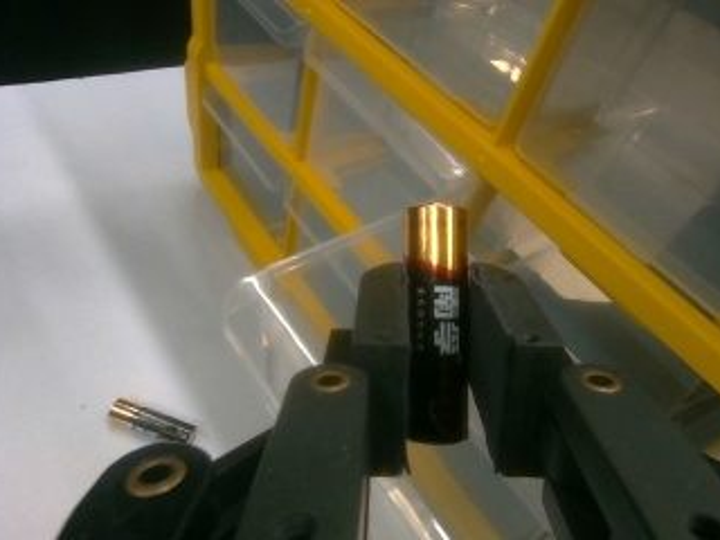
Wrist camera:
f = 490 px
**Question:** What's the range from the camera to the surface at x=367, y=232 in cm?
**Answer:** Roughly 16.3 cm

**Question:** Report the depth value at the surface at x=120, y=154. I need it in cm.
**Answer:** Roughly 44.3 cm

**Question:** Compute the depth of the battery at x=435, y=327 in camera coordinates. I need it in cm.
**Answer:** Roughly 9.0 cm

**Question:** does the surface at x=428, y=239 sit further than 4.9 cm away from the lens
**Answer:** Yes

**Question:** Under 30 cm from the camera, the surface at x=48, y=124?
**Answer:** No

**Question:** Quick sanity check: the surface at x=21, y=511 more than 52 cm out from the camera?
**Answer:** No

